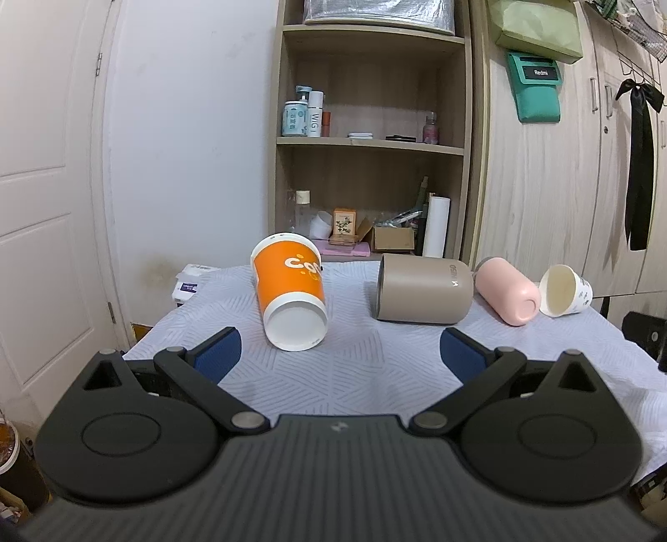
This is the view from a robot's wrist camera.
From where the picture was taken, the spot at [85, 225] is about 97.1 cm away.
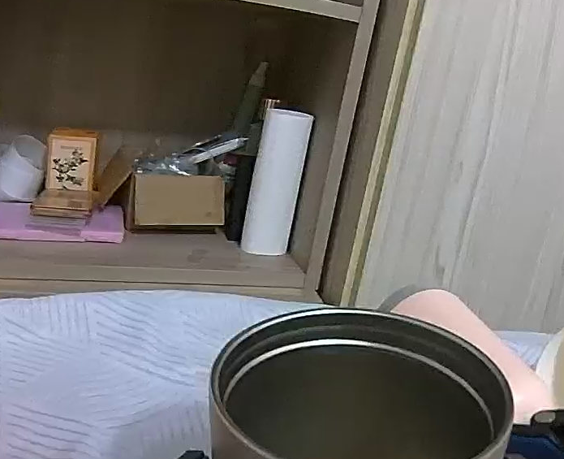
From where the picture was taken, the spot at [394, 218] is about 65.3 cm away.
